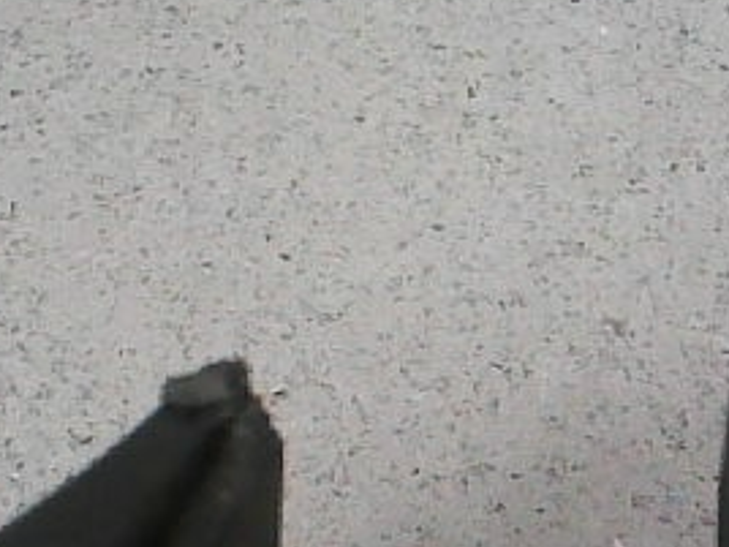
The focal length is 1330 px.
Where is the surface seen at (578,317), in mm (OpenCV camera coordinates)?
(57, 12, 354)

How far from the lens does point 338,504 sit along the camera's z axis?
0.34 meters

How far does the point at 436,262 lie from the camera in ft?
1.18

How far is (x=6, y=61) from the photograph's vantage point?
38.8 centimetres

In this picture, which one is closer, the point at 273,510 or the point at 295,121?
the point at 273,510

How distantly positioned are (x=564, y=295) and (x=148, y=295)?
0.11 meters

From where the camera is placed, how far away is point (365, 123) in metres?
0.38

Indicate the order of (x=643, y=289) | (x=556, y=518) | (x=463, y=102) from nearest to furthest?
1. (x=556, y=518)
2. (x=643, y=289)
3. (x=463, y=102)

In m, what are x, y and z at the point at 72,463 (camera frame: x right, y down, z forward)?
(-0.070, 0.045, 0.341)

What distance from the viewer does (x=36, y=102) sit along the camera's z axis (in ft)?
1.25

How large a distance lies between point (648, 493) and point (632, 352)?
0.123ft

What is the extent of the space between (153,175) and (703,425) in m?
0.16

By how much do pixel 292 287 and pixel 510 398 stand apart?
0.07 metres

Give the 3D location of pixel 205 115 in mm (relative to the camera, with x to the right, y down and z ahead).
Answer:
(-44, -44, 380)

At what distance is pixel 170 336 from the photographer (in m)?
0.35

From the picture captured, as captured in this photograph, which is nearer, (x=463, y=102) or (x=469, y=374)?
(x=469, y=374)

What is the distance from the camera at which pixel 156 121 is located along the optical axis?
0.38 meters

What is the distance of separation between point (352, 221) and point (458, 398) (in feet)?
0.19

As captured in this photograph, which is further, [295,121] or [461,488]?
[295,121]

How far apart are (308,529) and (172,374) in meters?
0.05

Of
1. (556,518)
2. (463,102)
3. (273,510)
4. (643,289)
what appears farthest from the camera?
(463,102)

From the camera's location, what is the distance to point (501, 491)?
0.34 meters

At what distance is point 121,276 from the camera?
1.183ft
